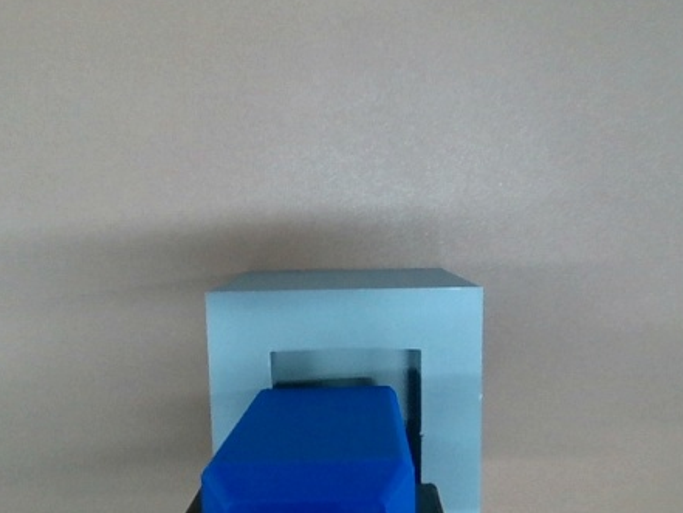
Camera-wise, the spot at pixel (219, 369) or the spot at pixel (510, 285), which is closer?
the spot at pixel (219, 369)

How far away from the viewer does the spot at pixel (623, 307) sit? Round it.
0.27 m

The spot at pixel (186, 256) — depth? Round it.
0.27 m

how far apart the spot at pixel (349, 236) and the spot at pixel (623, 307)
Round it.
0.13 m

